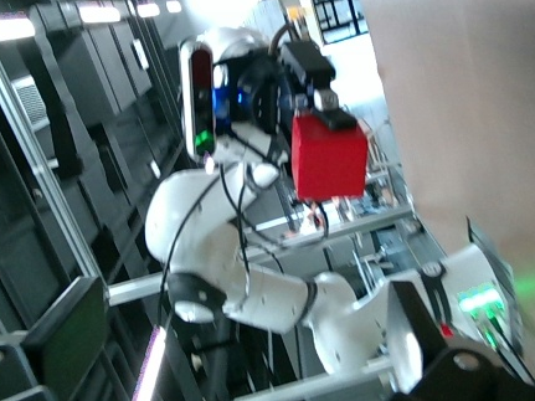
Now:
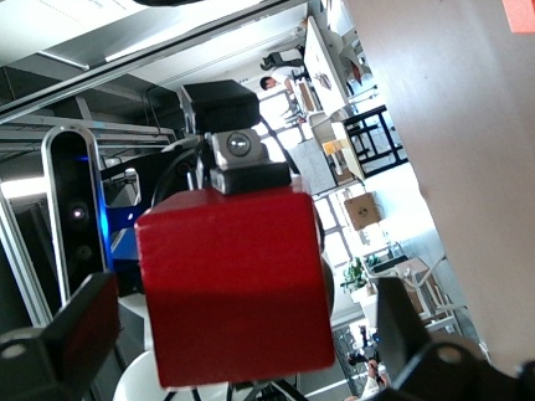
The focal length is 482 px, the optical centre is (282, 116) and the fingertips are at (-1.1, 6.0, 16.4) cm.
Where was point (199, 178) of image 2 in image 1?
[297, 103]
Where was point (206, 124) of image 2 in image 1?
[310, 81]
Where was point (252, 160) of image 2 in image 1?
[334, 107]
